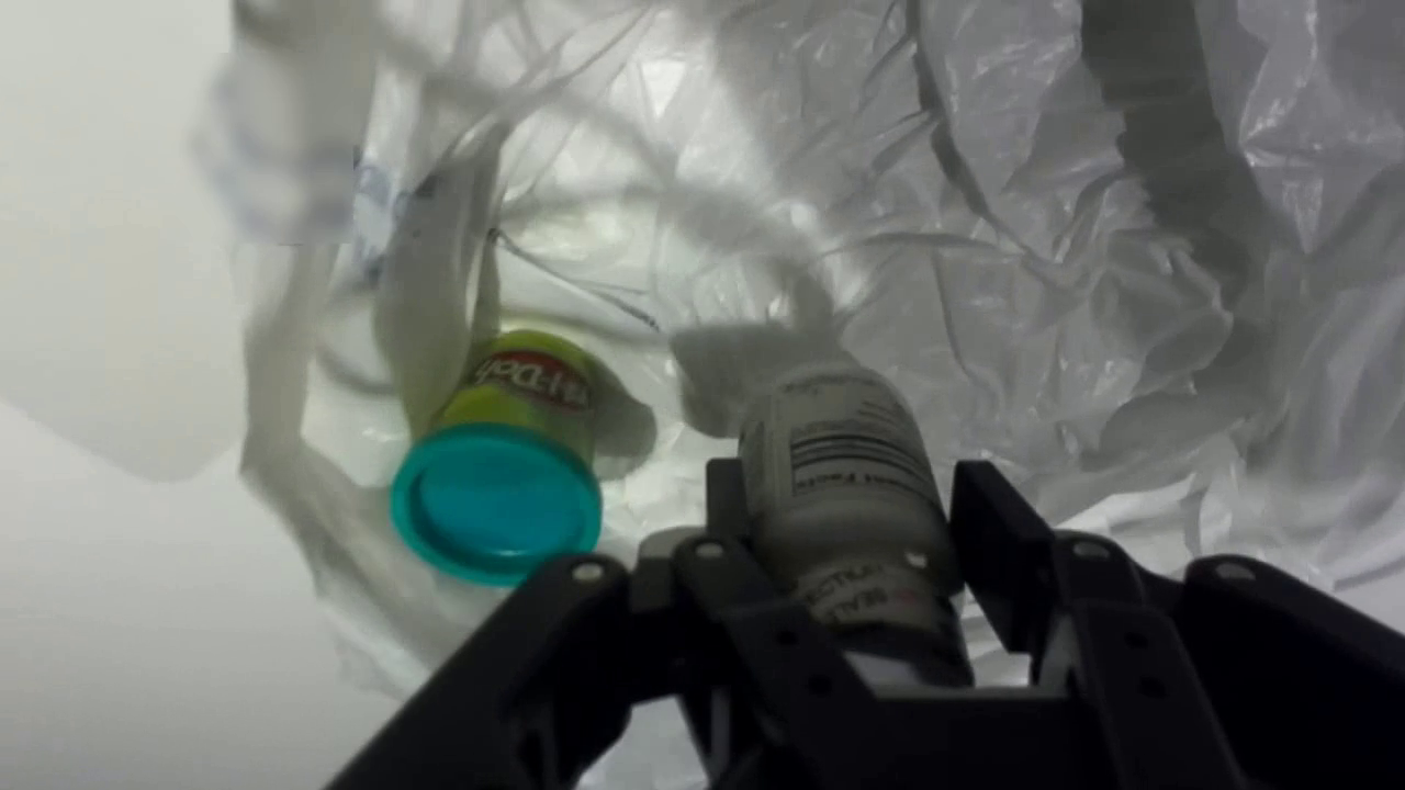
Q1. For someone standing across from the camera and looking straight back at it, is the small white bottle @ x=830, y=438 to the right or left of the teal-lidded cup?
A1. Left.

Q2. Which direction, as seen by the camera, would carry the teal-lidded cup away from the small white bottle @ x=830, y=438 rather than toward it: left or right?
A2. Left.

